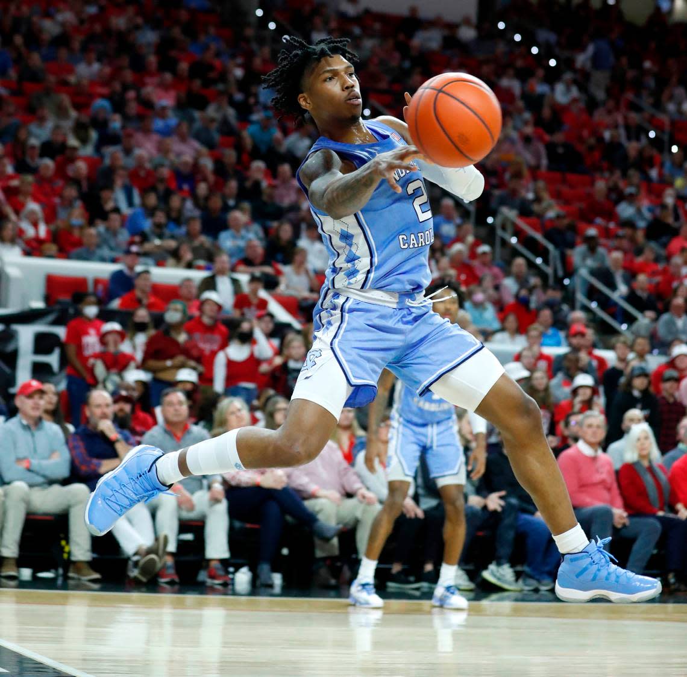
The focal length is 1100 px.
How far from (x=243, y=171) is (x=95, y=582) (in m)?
8.23

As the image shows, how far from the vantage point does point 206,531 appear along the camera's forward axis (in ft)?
25.2

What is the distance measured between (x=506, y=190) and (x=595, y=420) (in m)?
8.06

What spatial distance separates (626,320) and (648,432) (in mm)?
5528

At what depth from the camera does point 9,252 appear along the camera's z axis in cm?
1112

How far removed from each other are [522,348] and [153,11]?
30.4 ft

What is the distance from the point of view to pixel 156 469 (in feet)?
14.8

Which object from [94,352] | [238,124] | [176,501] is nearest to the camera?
[176,501]

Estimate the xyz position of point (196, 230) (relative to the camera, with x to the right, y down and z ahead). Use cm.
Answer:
(-163, -120, 1225)

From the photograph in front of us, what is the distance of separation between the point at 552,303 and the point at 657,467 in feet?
14.7

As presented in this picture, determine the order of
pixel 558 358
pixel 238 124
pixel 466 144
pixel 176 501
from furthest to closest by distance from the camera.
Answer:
1. pixel 238 124
2. pixel 558 358
3. pixel 176 501
4. pixel 466 144

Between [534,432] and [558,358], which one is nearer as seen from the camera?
[534,432]

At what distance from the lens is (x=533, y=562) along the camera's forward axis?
844 centimetres

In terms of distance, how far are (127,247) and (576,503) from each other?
18.8ft

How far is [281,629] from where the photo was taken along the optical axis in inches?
203

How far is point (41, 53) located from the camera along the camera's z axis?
15211 millimetres

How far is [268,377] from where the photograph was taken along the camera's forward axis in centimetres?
998

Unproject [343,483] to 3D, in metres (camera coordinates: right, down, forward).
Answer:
(0.00, 1.13, 8.57)

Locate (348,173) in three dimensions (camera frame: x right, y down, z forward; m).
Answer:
(0.02, -0.60, 4.02)

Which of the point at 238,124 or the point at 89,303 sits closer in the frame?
the point at 89,303

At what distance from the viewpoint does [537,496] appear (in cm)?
421

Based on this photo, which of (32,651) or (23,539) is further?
(23,539)

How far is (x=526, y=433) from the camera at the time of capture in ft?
13.6
